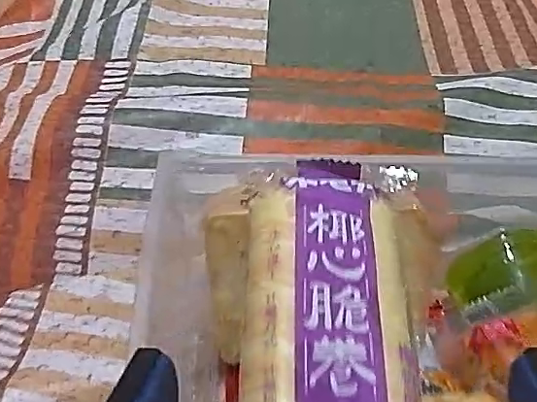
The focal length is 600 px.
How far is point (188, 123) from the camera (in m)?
0.326
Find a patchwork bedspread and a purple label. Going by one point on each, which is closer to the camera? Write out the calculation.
Patchwork bedspread: pixel (325, 1), depth ≈ 42.7 cm
Purple label: pixel (342, 383), depth ≈ 13.5 cm
Depths: 13.5 < 42.7
Answer: purple label
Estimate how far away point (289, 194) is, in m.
0.169
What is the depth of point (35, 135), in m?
0.302
